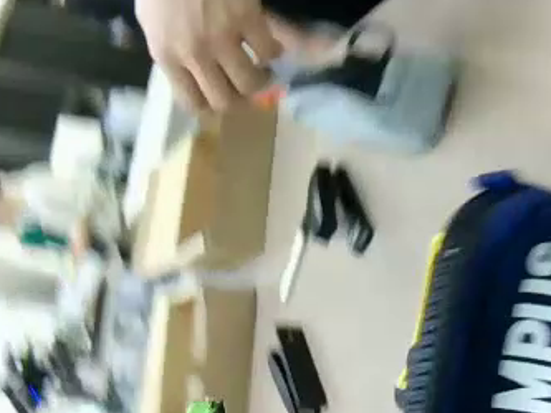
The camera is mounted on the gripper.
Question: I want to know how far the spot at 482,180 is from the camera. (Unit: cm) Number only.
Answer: 37.8

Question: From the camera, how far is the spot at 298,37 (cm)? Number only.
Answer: 77.6

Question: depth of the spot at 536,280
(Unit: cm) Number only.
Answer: 32.0

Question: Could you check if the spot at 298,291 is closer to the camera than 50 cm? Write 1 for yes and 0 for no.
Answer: 0

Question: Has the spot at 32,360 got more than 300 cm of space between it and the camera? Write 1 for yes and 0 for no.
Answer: 0

